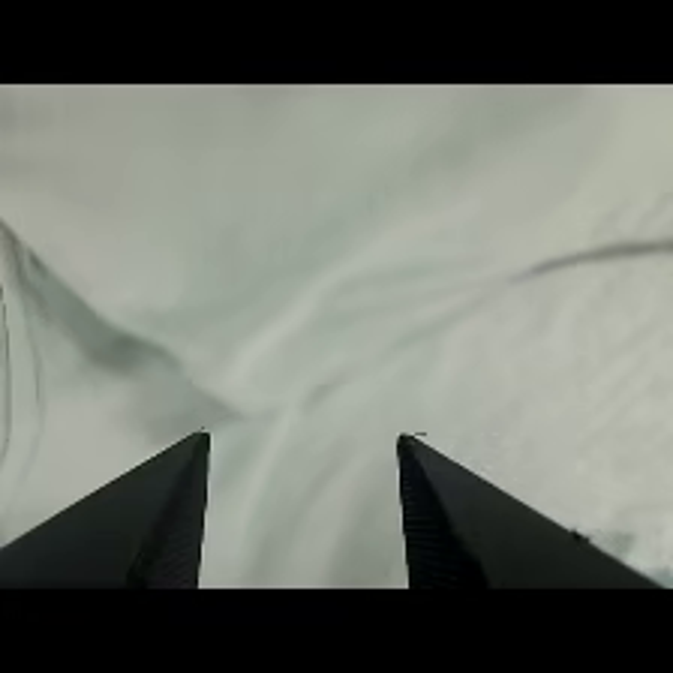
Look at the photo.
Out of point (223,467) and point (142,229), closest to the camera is point (142,229).
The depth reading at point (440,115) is 24.3 centimetres.
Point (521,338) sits 30.5 centimetres from the camera.
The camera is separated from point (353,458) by 29.1 centimetres.
